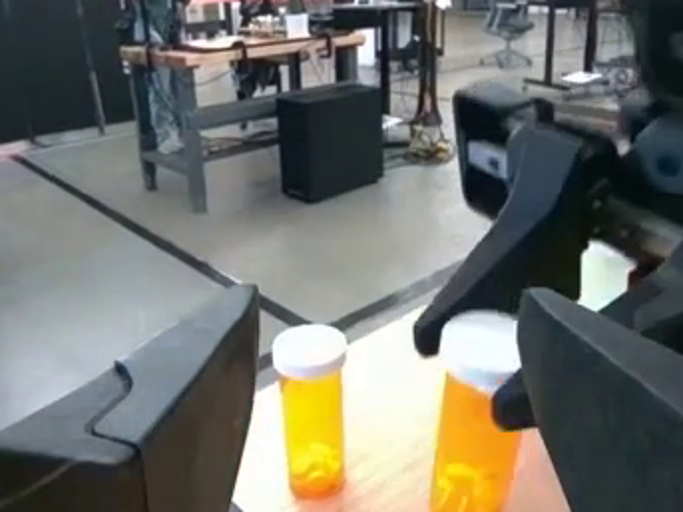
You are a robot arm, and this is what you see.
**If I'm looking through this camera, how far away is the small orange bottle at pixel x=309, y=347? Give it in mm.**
About 228mm.

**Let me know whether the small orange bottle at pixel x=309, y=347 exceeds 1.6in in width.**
No.

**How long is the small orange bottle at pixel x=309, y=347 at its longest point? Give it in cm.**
About 6.5cm.

